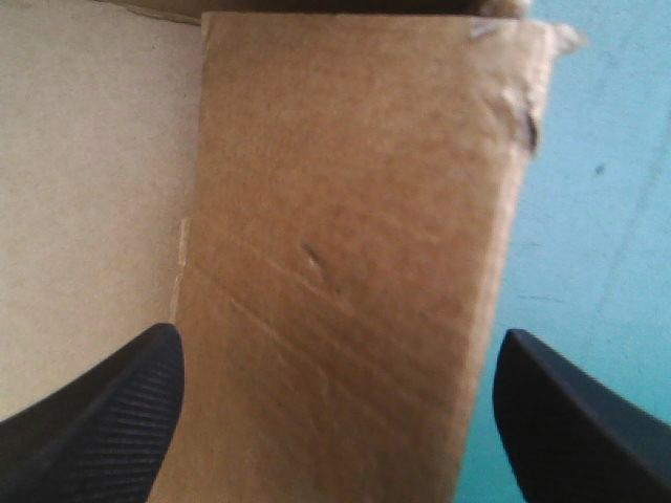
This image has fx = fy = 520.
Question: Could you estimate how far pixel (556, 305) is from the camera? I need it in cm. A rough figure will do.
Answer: Around 21 cm.

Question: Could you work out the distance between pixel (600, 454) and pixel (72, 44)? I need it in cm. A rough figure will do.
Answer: Somewhere around 20 cm.

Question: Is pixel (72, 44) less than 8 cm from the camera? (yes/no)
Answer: No.

